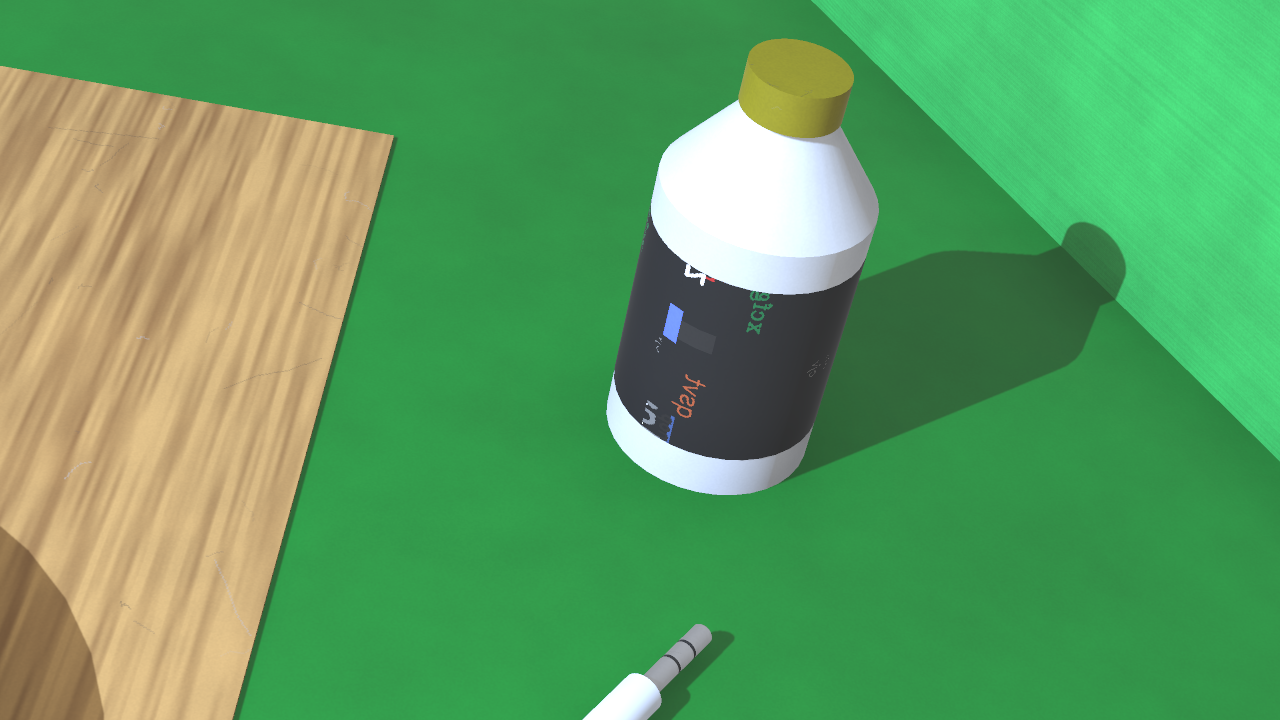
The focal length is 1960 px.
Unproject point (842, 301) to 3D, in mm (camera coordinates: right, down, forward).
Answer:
(59, -17, 567)

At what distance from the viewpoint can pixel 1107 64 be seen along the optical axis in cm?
69.7

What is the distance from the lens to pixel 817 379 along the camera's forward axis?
0.59 metres

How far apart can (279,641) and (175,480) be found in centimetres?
6.6

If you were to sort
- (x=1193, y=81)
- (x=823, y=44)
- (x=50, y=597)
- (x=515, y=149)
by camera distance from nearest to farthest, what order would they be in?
(x=50, y=597) → (x=1193, y=81) → (x=515, y=149) → (x=823, y=44)

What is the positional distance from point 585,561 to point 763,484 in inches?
2.65

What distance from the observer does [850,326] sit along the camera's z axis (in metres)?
0.68

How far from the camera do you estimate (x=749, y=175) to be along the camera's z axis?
21.29 inches

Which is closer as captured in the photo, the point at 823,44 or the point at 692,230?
the point at 692,230

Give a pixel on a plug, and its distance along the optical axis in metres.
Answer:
(648, 686), 0.522 metres

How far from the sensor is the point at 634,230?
2.288 ft

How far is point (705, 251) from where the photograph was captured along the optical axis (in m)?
0.55

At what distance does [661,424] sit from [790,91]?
0.12 meters

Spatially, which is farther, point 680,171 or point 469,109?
point 469,109

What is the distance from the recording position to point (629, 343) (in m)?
0.59

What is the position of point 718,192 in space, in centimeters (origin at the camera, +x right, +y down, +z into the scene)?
(2.2, -4.7, 54.4)

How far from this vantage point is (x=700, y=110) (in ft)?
2.51

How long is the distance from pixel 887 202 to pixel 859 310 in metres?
0.07
